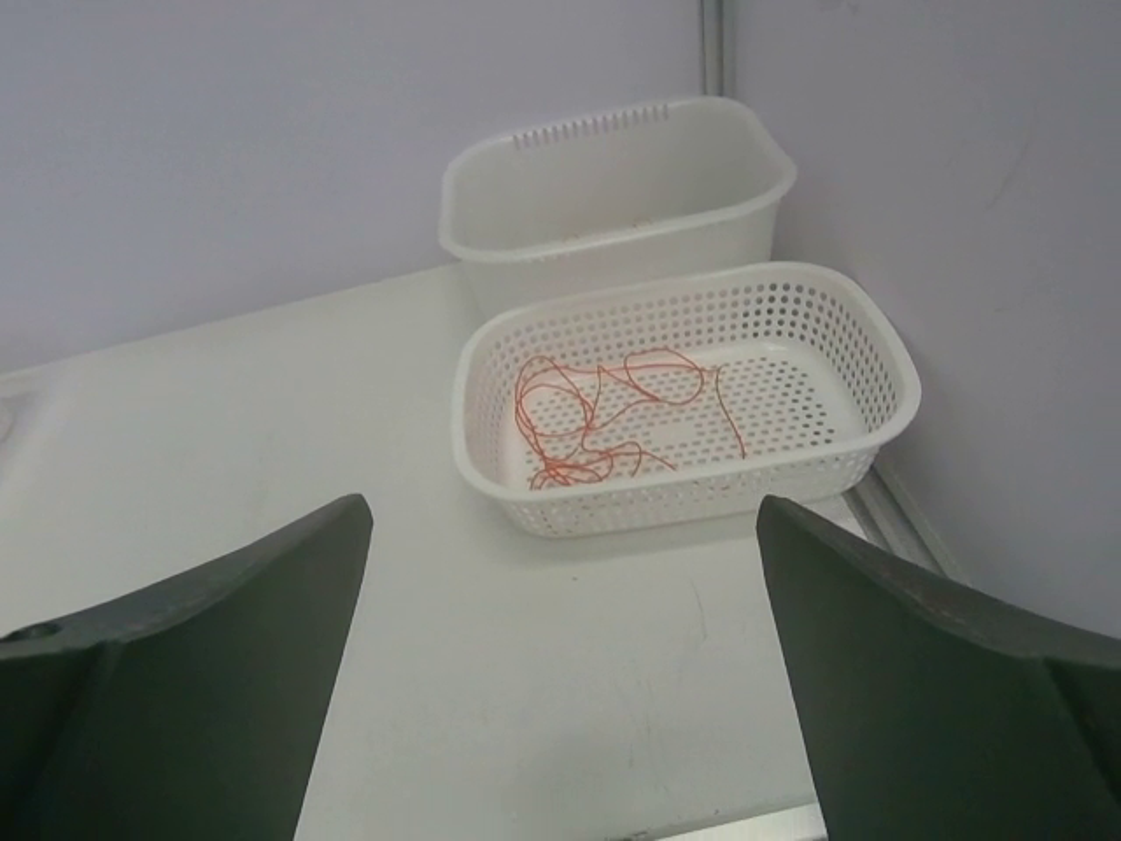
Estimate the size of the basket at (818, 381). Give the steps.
Real span ≈ 35.4 cm
Edges: (455, 436), (909, 362)
Span in pixels = √((909 - 455)² + (436 - 362)²) = 460 px
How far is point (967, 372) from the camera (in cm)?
46.3
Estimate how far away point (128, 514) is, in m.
0.672
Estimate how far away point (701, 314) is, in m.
0.662
